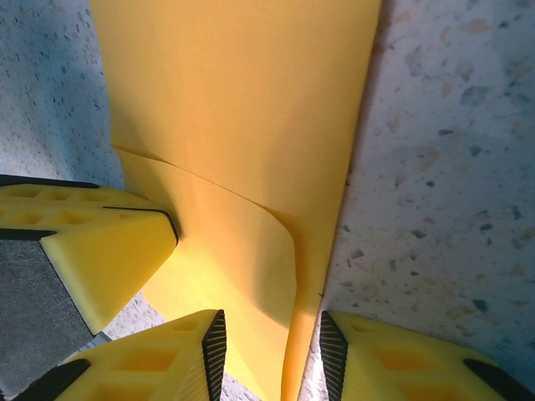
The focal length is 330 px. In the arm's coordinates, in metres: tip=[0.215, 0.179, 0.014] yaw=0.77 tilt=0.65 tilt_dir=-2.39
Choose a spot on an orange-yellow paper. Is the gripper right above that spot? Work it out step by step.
Orange-yellow paper: at (238, 92)
Where the gripper would land: (289, 309)
Error right in the image ≈ -0.016 m
Error up in the image ≈ 0.061 m
Image right, in the arm's axes = (cos(yaw), sin(yaw)) = (cos(0.77), sin(0.77)) = (0.718, 0.696)
Image up, in the arm's axes = (-sin(yaw), cos(yaw)) = (-0.696, 0.718)
Move = error right × image right + error up × image up = -0.016 × (0.718, 0.696) + 0.061 × (-0.696, 0.718) = (-0.054, 0.033) m
Goal = tip + move = (0.215, 0.179) + (-0.054, 0.033) = (0.161, 0.212) m
Distance to move = √((-0.054)² + 0.033²) = 0.063 m
Lined up (within 0.02 m)? 0.063 ≥ 0.02, so no
